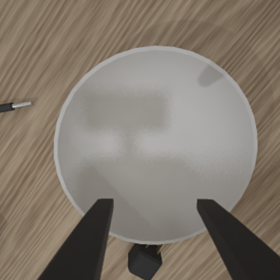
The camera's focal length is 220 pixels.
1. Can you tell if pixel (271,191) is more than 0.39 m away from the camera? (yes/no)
No.
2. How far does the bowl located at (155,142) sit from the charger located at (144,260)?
The segment joining the charger located at (144,260) and the bowl located at (155,142) has a length of 0.107 m.
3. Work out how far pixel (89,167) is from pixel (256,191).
The straight-line distance between pixel (89,167) and pixel (256,191) is 0.164 m.
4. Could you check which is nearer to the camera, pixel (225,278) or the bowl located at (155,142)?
Of pixel (225,278) and the bowl located at (155,142), the camera is closer to the bowl located at (155,142).
